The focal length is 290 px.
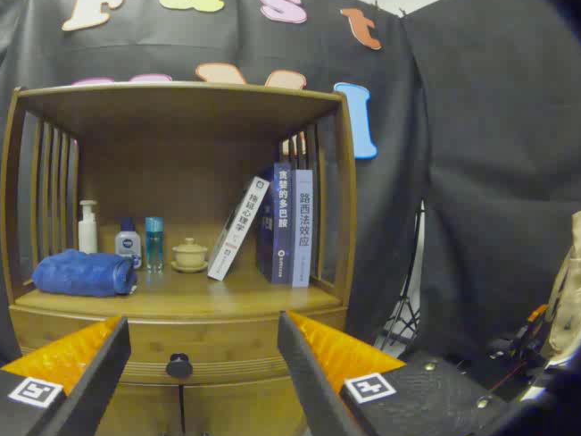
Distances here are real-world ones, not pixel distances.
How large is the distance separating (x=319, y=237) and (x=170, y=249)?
1.206ft

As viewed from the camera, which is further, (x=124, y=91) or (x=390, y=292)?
(x=390, y=292)

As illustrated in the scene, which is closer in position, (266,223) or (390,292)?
(266,223)

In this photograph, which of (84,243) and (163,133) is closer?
(84,243)

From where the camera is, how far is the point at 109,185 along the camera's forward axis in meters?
0.603

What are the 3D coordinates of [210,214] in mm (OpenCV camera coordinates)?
(-197, -8, 704)

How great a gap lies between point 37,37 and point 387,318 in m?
1.827

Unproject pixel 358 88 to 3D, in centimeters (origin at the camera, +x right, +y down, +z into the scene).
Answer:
(28.1, -53.2, 96.9)

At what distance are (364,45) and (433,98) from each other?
0.399 metres

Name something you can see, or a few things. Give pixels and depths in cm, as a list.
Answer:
- drawer [200,346]: 36.4 cm
- white pump bottle [87,227]: 51.8 cm
- small lidded cup [190,254]: 59.6 cm
- rolled blue towel [84,272]: 36.1 cm
- desk [244,301]: 45.4 cm
- small white bottle [128,241]: 56.5 cm

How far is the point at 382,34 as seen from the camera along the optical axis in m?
1.098

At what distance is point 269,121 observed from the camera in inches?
22.37

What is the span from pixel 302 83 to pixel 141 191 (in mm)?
626

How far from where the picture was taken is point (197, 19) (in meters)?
0.718

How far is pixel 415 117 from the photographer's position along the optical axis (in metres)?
1.100

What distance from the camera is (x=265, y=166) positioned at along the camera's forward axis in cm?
75.5

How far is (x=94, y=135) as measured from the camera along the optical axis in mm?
532

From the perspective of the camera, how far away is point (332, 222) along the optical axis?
0.844 metres
